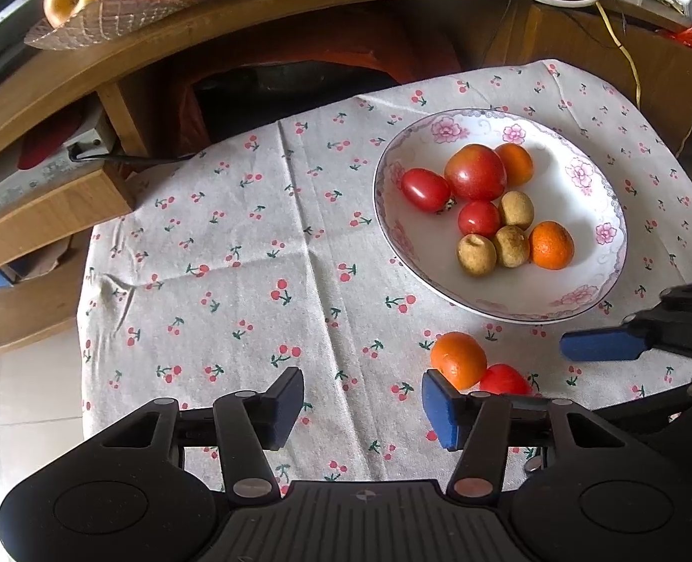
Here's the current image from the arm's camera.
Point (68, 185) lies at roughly 9.7 inches from the camera.
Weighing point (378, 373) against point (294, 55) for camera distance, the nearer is point (378, 373).
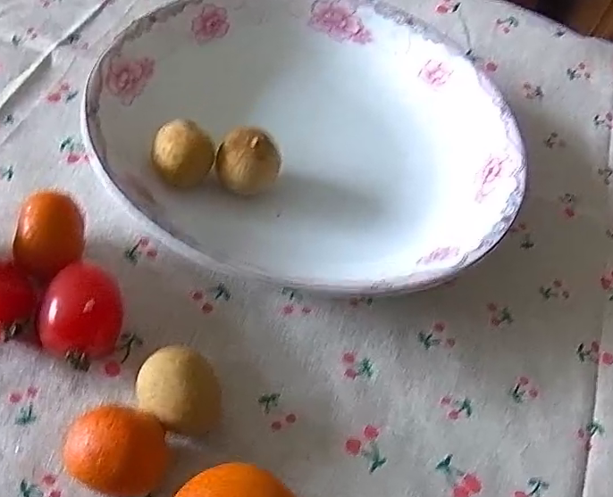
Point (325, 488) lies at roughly 8.4 inches from the camera.
